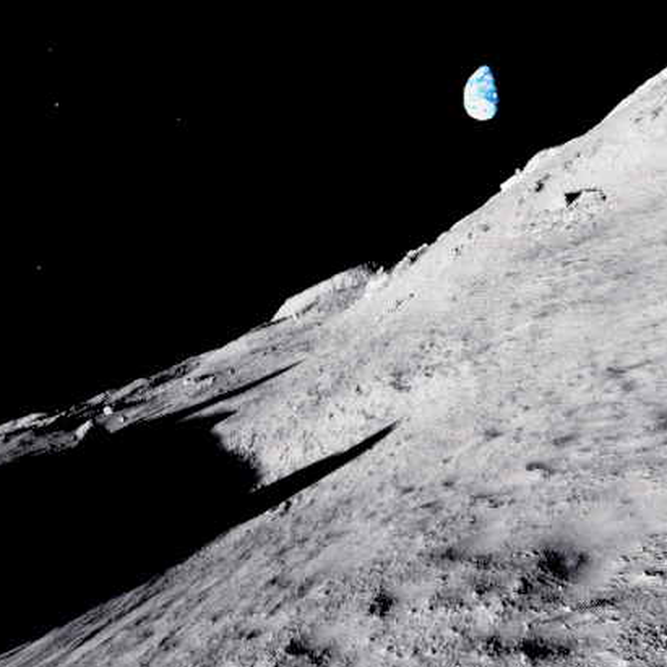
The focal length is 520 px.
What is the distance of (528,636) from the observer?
4.18 metres

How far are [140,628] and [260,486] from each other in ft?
57.5

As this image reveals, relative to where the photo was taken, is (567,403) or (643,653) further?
(567,403)

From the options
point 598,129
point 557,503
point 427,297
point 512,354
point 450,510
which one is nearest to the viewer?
point 557,503

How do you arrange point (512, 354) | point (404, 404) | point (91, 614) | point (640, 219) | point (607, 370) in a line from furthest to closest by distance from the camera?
point (640, 219) > point (404, 404) > point (512, 354) > point (91, 614) > point (607, 370)

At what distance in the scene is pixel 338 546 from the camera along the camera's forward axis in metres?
10.0

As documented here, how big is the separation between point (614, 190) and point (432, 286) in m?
20.3

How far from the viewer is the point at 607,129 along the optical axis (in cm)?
6194

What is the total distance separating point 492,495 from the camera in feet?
27.8

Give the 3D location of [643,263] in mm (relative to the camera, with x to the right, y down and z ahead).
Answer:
(13802, -3169, 25630)

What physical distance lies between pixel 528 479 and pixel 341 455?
60.2 feet

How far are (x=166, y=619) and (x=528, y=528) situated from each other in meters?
7.92

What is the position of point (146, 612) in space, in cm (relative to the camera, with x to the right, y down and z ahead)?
(-462, 685, 1231)

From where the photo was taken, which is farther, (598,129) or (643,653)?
(598,129)

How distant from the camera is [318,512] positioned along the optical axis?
16.3 metres

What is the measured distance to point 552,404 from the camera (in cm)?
1344

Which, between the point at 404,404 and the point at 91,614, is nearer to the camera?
the point at 91,614

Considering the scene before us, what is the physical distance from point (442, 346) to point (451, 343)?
0.92 m

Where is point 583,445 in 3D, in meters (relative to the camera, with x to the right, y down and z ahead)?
(3.84, 1.76, 8.78)

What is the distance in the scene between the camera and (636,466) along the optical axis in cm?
676

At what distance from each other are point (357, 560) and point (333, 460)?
59.5 ft

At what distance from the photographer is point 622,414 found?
31.1ft

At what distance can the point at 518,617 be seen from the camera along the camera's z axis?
4.52 meters
